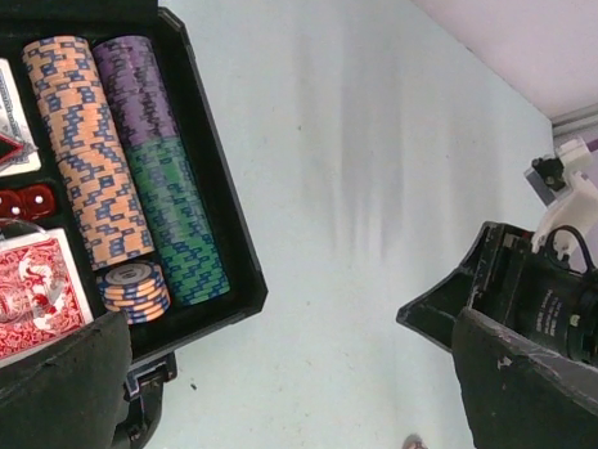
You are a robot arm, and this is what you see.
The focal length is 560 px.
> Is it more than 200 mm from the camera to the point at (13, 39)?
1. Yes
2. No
1
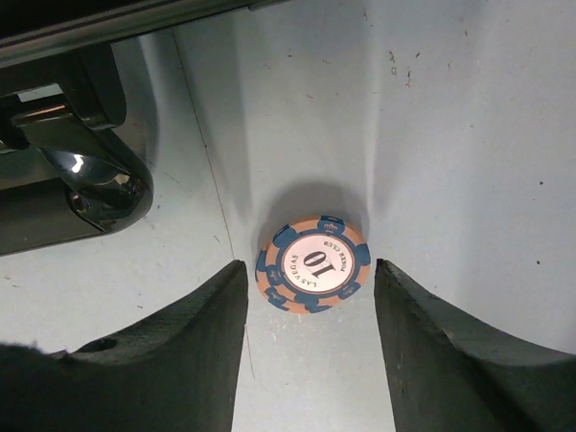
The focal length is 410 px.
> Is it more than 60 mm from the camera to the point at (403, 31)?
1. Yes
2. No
1
